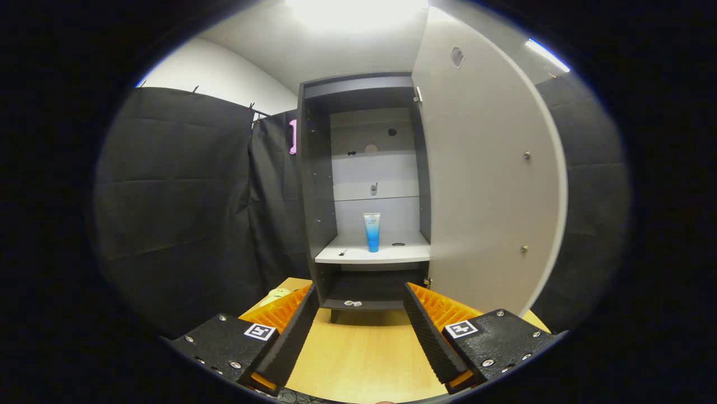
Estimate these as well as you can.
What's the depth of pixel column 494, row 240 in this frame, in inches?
Around 7.7 inches
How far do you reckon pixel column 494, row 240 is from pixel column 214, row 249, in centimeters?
Around 116.8 centimeters
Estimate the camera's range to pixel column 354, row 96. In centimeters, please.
Around 53.3 centimeters
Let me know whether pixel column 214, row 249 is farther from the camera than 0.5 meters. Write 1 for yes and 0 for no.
1
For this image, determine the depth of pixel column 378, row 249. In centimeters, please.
Around 54.8 centimeters
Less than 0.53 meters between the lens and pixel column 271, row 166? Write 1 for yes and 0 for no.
0
